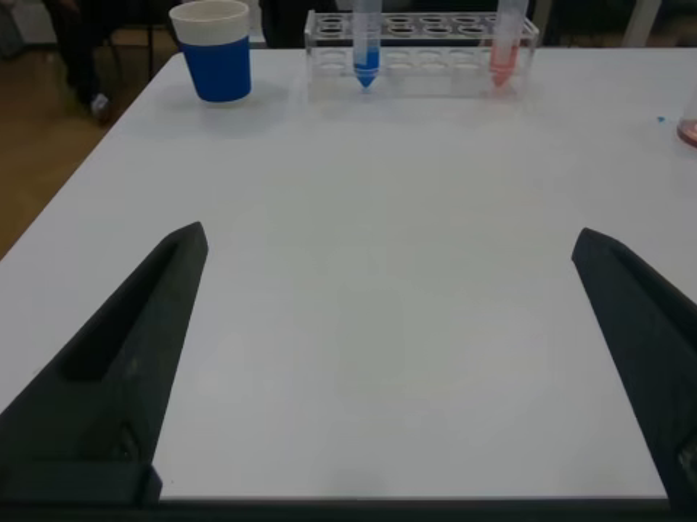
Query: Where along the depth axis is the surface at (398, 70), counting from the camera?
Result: 19.5 inches.
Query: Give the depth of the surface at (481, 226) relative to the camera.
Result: 13.8 inches.
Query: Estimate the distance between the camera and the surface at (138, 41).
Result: 111.9 inches.
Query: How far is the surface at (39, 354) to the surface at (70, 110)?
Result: 89.8 inches.
